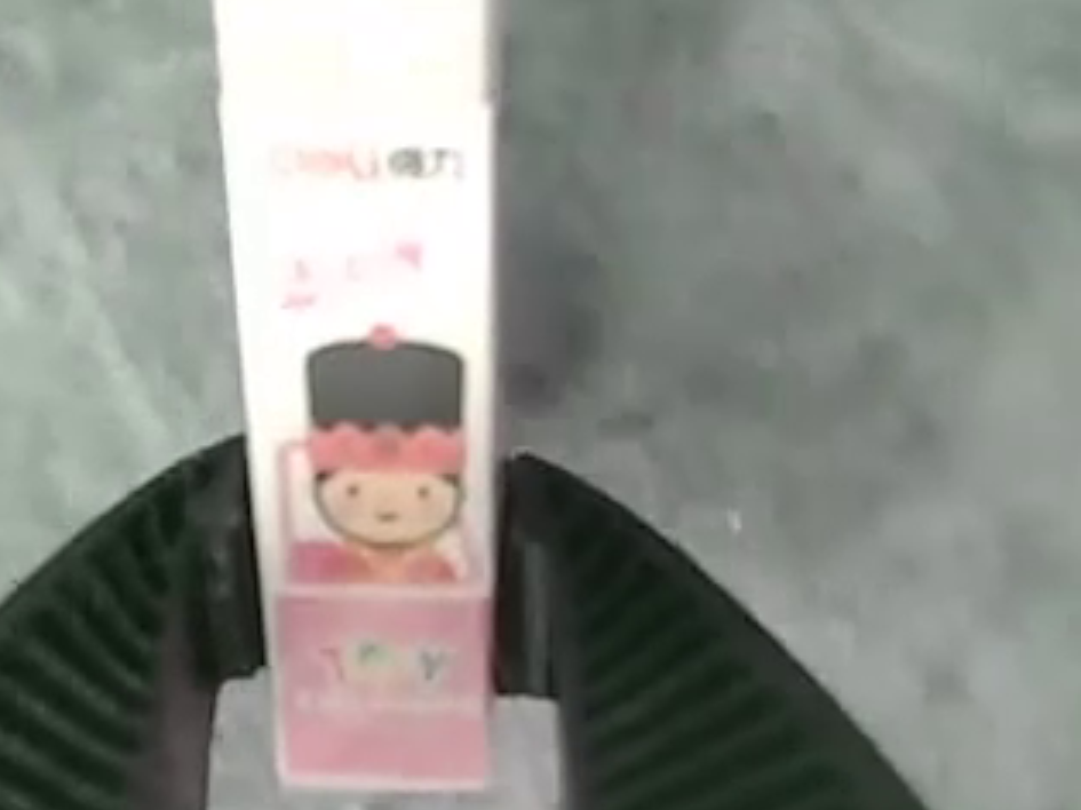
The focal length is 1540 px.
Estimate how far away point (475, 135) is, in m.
0.102
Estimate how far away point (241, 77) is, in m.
0.100
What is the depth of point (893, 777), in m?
0.093
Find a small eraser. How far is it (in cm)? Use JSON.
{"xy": [362, 39], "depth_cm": 9.9}
